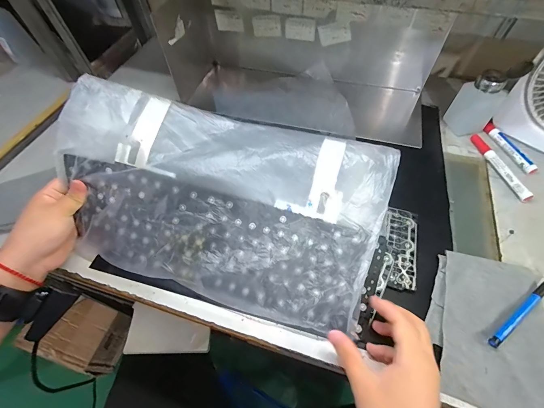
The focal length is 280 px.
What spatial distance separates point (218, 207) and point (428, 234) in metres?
0.298

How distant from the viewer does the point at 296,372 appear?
1033 mm

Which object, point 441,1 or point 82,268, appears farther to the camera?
point 82,268

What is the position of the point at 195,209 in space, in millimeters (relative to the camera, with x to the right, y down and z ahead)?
(-97, 7, 357)

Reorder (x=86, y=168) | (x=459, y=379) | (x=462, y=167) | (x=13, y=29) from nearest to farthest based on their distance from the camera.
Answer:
(x=459, y=379)
(x=86, y=168)
(x=462, y=167)
(x=13, y=29)

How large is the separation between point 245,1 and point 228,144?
1.244 feet

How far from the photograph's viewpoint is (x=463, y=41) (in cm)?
63.1

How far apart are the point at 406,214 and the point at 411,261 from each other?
7.6cm

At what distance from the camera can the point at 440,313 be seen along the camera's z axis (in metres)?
0.340

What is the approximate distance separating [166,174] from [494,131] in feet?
1.872

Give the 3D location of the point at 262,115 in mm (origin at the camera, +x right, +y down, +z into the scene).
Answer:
(-19, -173, 547)

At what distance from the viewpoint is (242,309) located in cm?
35.4

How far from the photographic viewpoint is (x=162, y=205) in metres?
0.362

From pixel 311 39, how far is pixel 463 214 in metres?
0.440

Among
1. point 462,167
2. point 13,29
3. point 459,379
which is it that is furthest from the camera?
point 13,29

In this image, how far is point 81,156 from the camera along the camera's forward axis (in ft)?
1.192

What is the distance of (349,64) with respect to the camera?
72.7cm

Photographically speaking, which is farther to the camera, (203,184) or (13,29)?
(13,29)

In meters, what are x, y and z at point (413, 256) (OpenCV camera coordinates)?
(0.193, 0.071, 0.383)

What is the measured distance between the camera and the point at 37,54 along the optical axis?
2.155 feet

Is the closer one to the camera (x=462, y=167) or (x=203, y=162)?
(x=203, y=162)

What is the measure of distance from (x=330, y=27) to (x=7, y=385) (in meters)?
1.454

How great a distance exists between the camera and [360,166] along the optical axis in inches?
14.02
